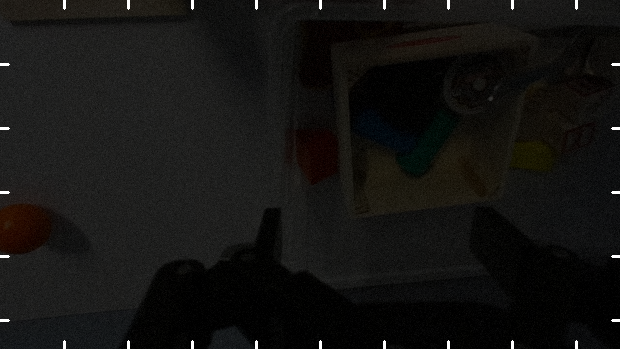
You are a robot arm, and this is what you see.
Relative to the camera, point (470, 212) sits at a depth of 45.0 cm.
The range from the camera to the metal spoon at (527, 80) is 25.1 cm.
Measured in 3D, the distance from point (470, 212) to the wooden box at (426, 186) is 15.0 cm.
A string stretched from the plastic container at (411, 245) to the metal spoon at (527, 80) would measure 27.6 cm.
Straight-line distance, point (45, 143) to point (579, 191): 59.4 cm.
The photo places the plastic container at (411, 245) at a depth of 47.5 cm.
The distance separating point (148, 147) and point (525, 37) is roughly 32.9 cm.
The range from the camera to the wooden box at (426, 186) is 33.8 cm.
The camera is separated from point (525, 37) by 23.9 cm.
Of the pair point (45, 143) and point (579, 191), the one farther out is point (579, 191).
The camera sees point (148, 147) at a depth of 34.7 cm.
